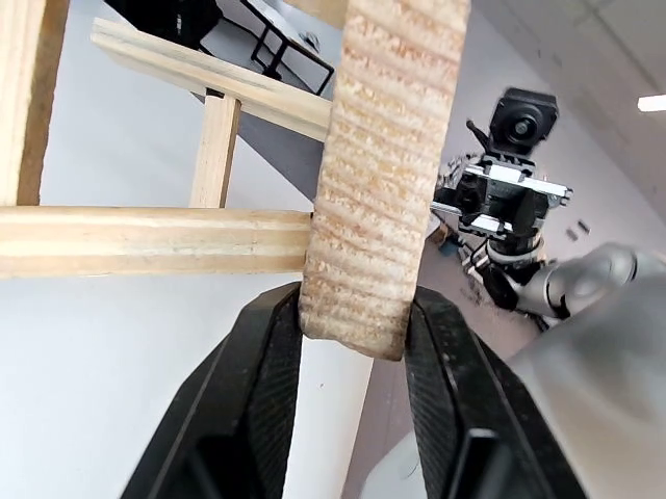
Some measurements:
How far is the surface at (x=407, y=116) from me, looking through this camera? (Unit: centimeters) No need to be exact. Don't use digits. eight centimetres
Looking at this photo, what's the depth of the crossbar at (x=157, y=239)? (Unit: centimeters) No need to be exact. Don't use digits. ten centimetres
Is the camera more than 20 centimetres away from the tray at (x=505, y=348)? not in frame
